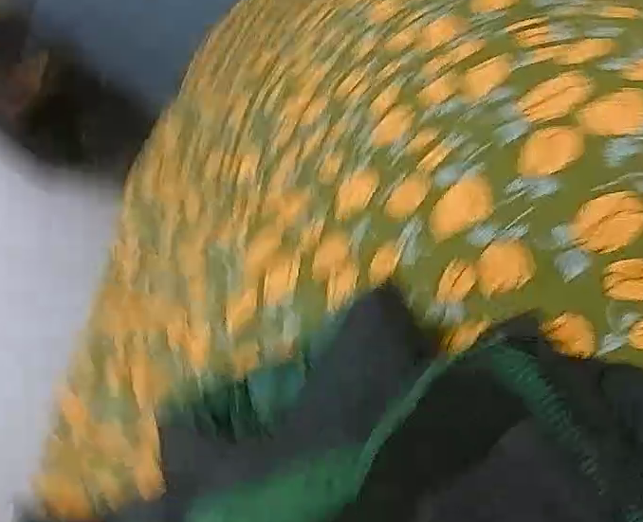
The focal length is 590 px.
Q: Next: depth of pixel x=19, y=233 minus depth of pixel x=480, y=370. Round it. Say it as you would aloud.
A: eighty-six inches
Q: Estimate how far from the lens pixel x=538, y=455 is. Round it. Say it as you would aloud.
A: nine inches
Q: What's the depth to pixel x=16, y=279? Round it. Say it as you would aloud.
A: ninety-two inches
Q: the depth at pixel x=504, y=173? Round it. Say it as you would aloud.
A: seventeen inches
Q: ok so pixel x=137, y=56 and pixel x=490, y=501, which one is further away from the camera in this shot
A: pixel x=137, y=56
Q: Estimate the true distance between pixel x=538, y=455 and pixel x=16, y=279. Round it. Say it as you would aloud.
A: one hundred one inches
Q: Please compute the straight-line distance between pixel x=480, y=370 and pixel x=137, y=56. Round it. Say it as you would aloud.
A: one hundred twelve inches
